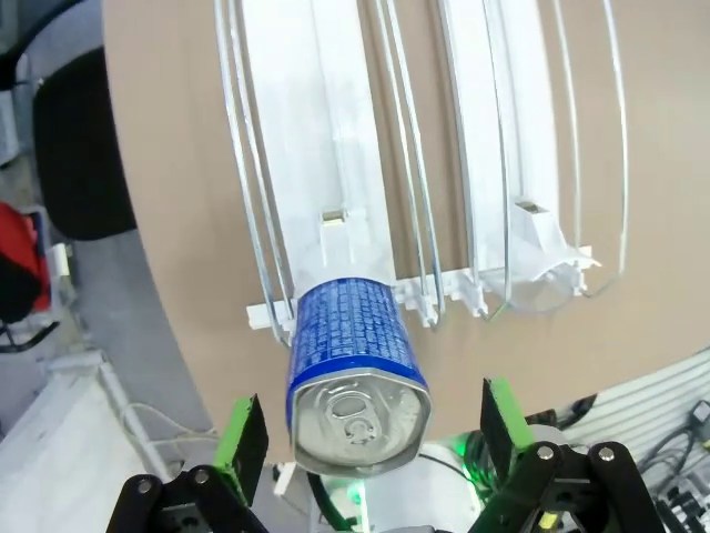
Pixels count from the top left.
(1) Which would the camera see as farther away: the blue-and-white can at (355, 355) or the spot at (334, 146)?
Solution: the spot at (334, 146)
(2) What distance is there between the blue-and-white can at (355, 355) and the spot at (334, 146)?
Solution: ~14.0 cm
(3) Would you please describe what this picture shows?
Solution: A gripper with black and green fingers is near a blue can at the end of a white rack with wire rails, which rests on a brown surface in a cluttered room.
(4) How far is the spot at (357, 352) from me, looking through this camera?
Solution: ~12.9 cm
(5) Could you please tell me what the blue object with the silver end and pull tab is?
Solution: A drink can
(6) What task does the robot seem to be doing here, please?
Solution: Handling a can at a white rack
